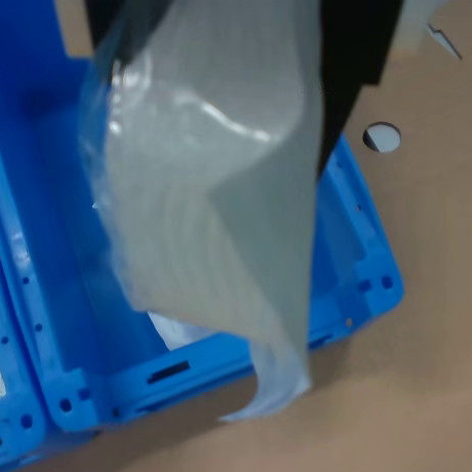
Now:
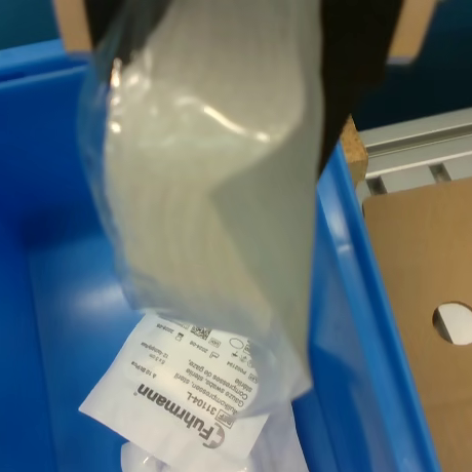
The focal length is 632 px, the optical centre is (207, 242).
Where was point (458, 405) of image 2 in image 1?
[388, 194]
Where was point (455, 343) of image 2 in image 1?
[381, 151]
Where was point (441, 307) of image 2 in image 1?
[370, 129]
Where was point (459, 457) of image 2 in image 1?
[393, 228]
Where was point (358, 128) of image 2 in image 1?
hidden
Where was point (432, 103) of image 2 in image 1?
out of view
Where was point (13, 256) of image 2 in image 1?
[22, 119]
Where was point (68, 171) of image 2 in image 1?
[56, 40]
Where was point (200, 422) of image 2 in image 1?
hidden
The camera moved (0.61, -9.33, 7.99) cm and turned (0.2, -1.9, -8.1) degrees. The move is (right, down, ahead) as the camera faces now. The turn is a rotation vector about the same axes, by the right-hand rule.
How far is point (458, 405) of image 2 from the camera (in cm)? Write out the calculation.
In image 1: (388, 194)
Lens distortion: small
Without the rotation = (388, 194) rotated by (-0.2, 1.9, 8.1) degrees = (416, 223)
Disparity in y = 223 - 405 = -182 px
Pixels from centre = 223 - 242 = -19 px
Depth = (focal length × move down - pixels from centre × move ahead) / disparity = (632 × (-9.33) - (-19) × 7.99) / (-182) = (-5896.56 - (-151.81)) / (-182) = -5744.75 / (-182) = 31.6 cm
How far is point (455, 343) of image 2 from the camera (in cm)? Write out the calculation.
In image 1: (381, 151)
Lens distortion: small
Without the rotation = (381, 151) rotated by (-0.2, 1.9, 8.1) degrees = (415, 179)
Disparity in y = 179 - 343 = -164 px
Pixels from centre = 179 - 242 = -63 px
Depth = (focal length × move down - pixels from centre × move ahead) / disparity = (632 × (-9.33) - (-63) × 7.99) / (-164) = (-5896.56 - (-503.37)) / (-164) = -5393.19 / (-164) = 32.9 cm
